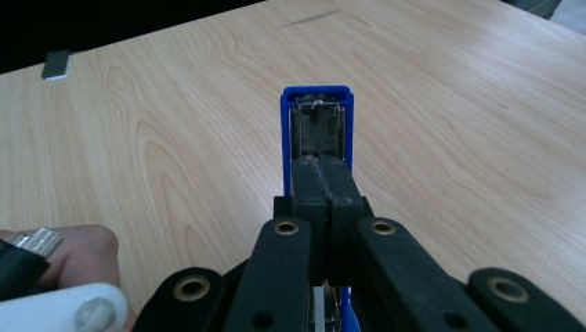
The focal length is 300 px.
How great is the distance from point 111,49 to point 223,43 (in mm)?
123

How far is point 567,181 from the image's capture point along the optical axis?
0.712 feet

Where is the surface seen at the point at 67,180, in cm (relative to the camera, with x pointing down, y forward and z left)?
(1.1, 22.0, 16.7)

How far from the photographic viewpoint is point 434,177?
0.220 m

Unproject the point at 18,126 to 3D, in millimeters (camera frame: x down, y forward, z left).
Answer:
(-34, 256, 235)

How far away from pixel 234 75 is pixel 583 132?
30.9cm

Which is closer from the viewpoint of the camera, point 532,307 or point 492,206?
point 532,307

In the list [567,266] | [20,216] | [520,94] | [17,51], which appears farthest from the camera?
[17,51]

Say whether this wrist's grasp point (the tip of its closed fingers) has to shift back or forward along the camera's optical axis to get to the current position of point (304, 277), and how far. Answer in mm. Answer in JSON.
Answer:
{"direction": "back", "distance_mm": 56}

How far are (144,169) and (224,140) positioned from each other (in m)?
0.064

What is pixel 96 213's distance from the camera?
0.667ft

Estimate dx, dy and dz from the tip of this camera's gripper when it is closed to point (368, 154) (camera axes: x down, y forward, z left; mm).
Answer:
(-15, 121, -50)

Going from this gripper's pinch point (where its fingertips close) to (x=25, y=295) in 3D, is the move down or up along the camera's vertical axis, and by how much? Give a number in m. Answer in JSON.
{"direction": "down", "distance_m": 0.017}

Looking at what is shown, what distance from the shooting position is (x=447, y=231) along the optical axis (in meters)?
0.193

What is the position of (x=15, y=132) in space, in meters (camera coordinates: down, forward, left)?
(-0.028, 0.252, 0.234)

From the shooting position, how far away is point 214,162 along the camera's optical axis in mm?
229

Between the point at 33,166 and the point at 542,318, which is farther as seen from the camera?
the point at 33,166

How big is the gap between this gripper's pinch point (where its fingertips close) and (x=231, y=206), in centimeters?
10.8

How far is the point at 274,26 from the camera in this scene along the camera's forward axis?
356mm

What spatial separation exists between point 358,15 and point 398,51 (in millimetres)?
88

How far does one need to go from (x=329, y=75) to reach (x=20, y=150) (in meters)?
0.272

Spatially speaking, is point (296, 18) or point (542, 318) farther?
point (296, 18)

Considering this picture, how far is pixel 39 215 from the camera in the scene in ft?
0.666

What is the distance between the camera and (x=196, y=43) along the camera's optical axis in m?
0.334

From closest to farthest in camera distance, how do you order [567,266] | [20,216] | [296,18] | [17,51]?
[567,266] < [20,216] < [296,18] < [17,51]

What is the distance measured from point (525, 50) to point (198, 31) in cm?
36.6

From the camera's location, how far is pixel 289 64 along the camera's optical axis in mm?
308
